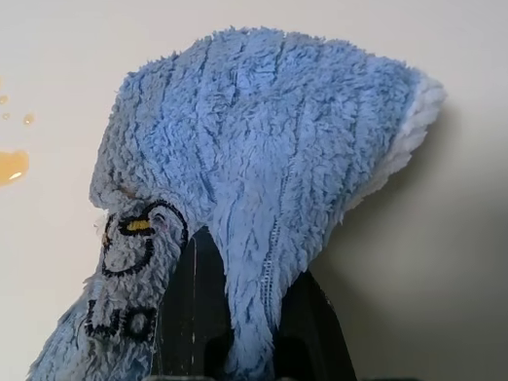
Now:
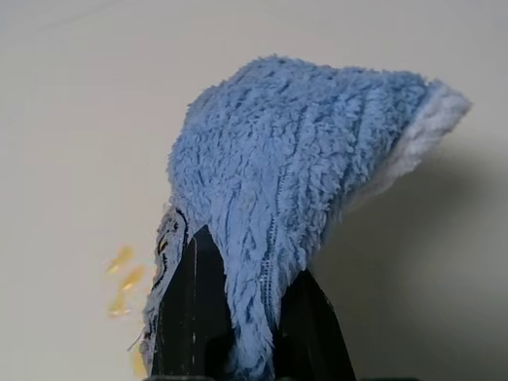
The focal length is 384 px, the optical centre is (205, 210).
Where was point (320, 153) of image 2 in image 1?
moved
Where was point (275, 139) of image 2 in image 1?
moved
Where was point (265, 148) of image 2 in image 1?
moved
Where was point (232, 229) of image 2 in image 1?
moved
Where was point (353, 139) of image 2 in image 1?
moved
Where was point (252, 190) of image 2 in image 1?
moved
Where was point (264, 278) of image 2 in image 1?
moved
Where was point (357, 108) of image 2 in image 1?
moved
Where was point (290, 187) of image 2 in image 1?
moved
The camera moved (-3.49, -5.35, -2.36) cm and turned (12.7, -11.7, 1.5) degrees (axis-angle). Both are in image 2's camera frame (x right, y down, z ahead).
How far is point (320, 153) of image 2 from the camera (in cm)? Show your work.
Match in image 1: it moved, so can't triangulate
Depth by eye ≈ 8.9 cm
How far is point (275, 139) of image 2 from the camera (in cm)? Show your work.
Match in image 1: it moved, so can't triangulate
Depth by eye ≈ 9.3 cm
